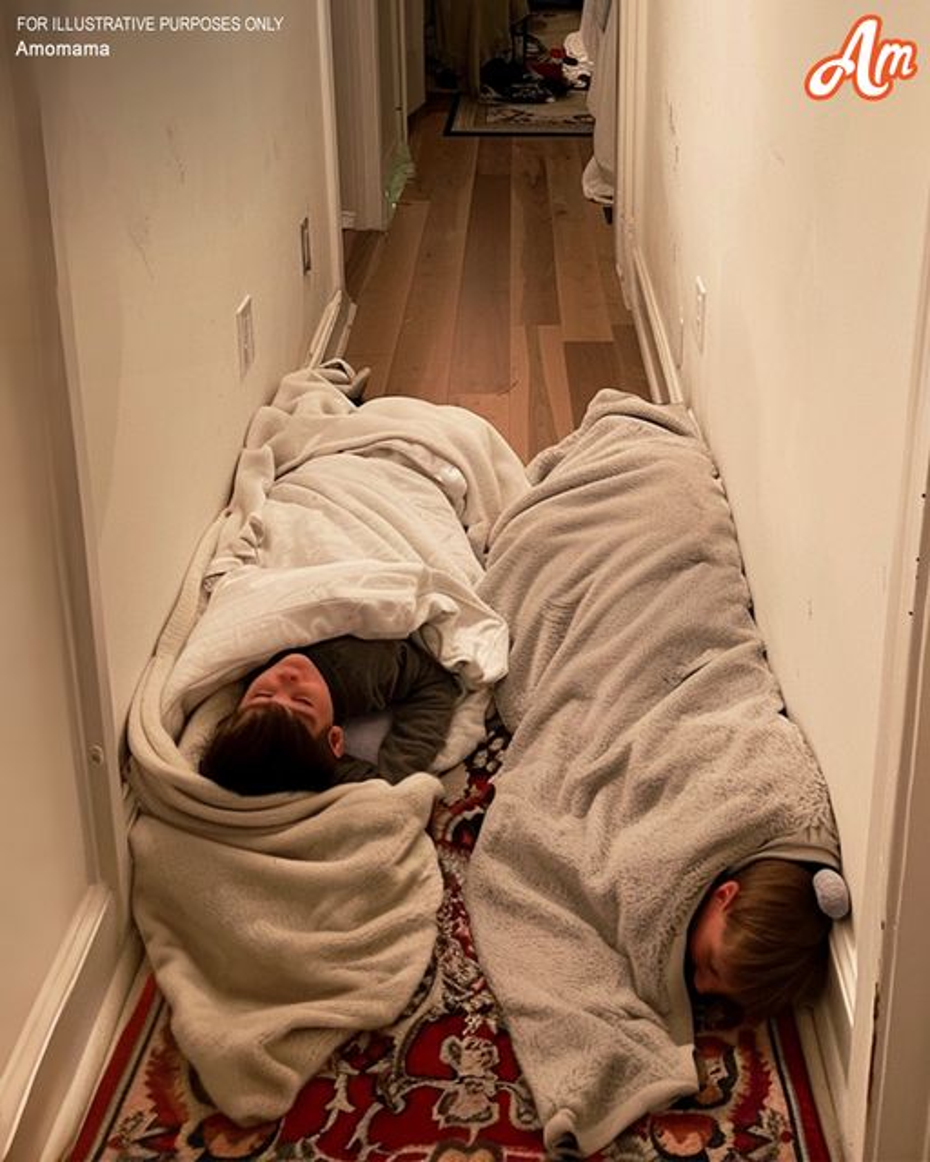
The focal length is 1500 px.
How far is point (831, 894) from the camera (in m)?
1.50
